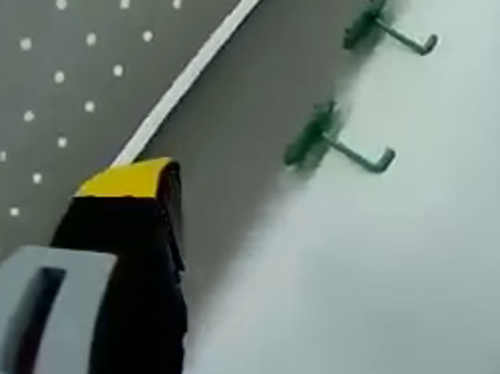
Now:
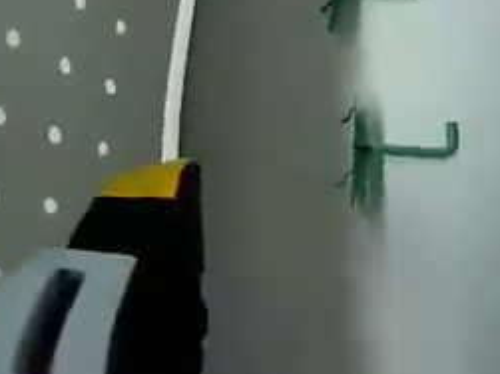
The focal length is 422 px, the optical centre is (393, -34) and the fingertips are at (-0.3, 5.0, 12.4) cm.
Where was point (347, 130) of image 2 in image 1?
[312, 113]
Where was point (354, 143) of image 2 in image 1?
[312, 124]
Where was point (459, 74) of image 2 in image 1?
[426, 120]
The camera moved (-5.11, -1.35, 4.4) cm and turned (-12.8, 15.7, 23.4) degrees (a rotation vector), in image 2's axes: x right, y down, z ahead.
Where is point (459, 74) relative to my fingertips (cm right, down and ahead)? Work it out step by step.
In image 1: (426, 120)
Lens distortion: small
With the camera's turn undone = (426, 120) rotated by (12.8, -15.7, -23.4) degrees = (351, 20)
Shift in x = 351 - 459 = -108 px
Pixels from centre = 351 - 393 = -42 px
Depth = (focal length * move right - pixels from centre * move ahead) / shift = (422 * (-5.11) - (-42) * 4.4) / (-108) = (-2156.42 - (-184.8)) / (-108) = -1971.62 / (-108) = 18.3 cm
Right of the camera = (x - centre x) * depth / focal length = (459 - 393) * 18.3 / 422 = 2.9 cm
Down from the camera = (y - centre y) * depth / focal length = (74 - (-34)) * 18.3 / 422 = 4.7 cm
Offset = (right, down, depth) - fingertips = (2.9, 4.7, 18.3) - (-0.3, 5.0, 12.4) = (3.2, -0.3, 5.9) cm
Between the fingers? no
